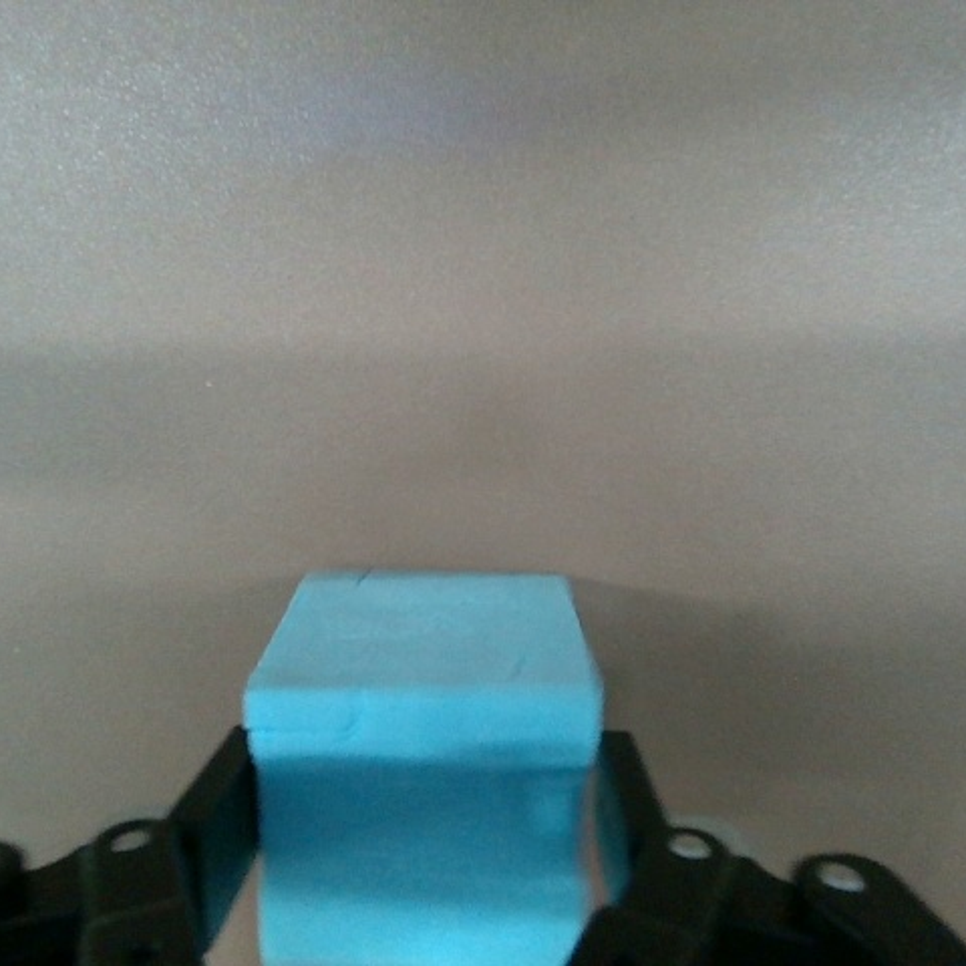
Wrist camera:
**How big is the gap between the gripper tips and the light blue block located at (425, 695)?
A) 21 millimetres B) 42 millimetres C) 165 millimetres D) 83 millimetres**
B) 42 millimetres

